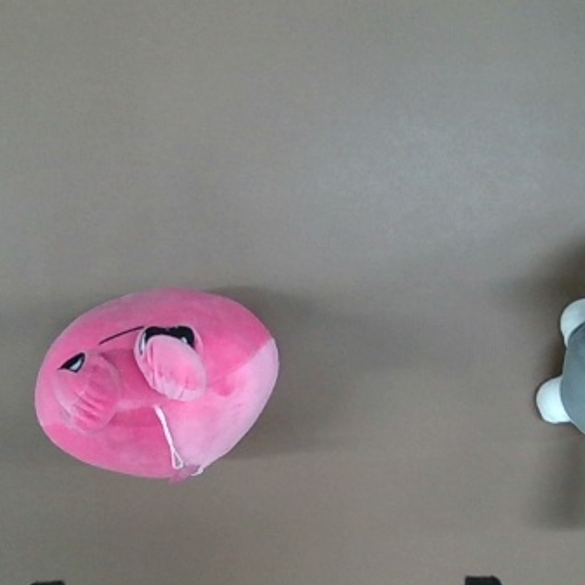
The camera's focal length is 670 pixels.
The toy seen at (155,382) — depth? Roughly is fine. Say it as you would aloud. Seventeen inches.
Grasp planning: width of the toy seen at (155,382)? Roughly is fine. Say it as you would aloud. Six inches.
